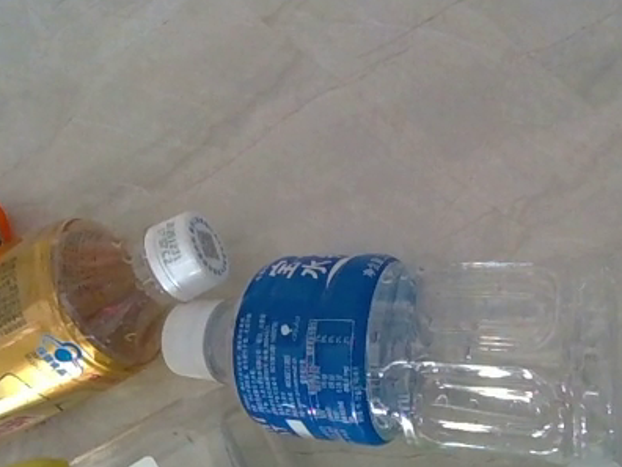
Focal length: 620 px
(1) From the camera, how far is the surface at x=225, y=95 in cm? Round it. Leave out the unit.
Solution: 28
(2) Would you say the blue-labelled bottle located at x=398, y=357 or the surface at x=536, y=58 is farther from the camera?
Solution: surface at x=536, y=58
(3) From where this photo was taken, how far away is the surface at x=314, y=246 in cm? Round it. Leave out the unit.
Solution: 26
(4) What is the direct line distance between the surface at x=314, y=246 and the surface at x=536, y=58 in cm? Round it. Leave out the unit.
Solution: 12
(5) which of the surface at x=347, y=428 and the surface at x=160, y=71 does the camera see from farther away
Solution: surface at x=160, y=71
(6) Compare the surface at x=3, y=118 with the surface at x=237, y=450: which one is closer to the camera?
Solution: surface at x=237, y=450
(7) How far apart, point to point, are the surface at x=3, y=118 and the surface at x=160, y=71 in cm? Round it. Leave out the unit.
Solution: 9
